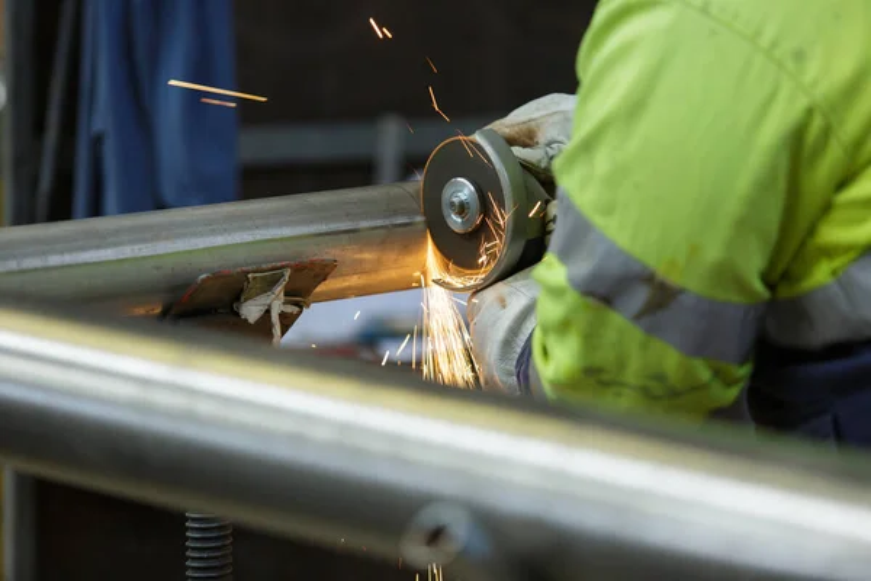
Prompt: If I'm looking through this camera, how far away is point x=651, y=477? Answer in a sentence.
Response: Relative to the camera, point x=651, y=477 sits at a depth of 0.85 m.

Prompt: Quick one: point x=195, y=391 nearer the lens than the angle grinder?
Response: Yes

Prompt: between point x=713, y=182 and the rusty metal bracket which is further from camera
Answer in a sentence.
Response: Ranking point x=713, y=182 and the rusty metal bracket by depth, the farther comes out as the rusty metal bracket.

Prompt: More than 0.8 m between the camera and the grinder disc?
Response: Yes

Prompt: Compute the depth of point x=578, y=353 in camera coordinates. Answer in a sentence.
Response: The depth of point x=578, y=353 is 1.40 m.

